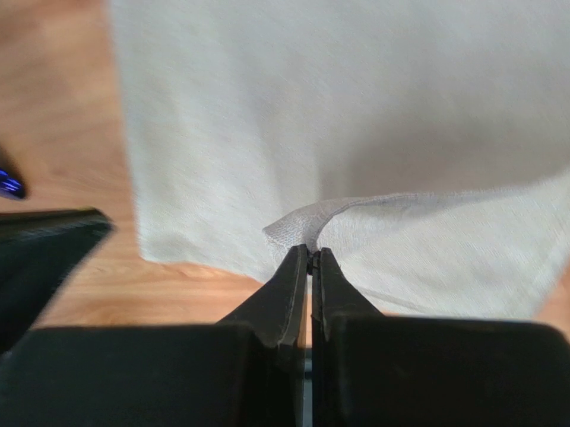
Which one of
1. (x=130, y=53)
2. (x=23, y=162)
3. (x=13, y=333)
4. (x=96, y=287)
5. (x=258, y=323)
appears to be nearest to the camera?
(x=258, y=323)

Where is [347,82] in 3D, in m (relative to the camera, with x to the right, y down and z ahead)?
(0.031, -0.064, 0.185)

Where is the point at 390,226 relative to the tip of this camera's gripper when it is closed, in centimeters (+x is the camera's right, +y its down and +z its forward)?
(5.2, -0.9, 6.7)

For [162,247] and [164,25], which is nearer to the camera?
[164,25]

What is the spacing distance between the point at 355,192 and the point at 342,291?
123 millimetres

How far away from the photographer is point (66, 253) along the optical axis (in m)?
0.195

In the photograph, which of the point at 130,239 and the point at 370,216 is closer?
the point at 370,216

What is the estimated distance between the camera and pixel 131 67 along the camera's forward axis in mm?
224

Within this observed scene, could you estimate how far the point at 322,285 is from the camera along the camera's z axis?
0.102 meters

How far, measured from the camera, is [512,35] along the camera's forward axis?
152 millimetres

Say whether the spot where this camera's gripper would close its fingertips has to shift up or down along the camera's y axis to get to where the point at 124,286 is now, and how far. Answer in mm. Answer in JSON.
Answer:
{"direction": "down", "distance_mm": 46}

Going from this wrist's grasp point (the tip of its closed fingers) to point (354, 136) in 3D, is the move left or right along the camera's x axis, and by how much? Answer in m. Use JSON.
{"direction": "right", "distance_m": 0.028}

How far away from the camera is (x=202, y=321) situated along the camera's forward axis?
0.325 metres

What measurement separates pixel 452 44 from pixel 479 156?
5.4cm

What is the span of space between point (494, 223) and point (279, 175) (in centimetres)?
12.1

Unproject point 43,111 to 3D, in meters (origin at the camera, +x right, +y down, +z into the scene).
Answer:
(-0.162, -0.069, 0.265)

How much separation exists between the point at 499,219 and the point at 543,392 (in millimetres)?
187

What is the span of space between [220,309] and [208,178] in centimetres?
11.7

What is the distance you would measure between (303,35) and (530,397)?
183 millimetres

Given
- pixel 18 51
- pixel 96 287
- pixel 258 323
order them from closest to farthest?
pixel 258 323
pixel 18 51
pixel 96 287

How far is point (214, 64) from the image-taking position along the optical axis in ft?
0.674

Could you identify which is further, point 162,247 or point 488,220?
point 162,247

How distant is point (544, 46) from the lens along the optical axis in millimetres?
149

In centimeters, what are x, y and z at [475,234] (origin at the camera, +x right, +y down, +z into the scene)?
(10.4, 1.1, 20.1)

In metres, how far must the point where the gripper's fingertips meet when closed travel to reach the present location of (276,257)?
0.111

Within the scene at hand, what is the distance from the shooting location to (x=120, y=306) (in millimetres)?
355

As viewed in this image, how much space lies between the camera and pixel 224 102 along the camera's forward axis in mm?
214
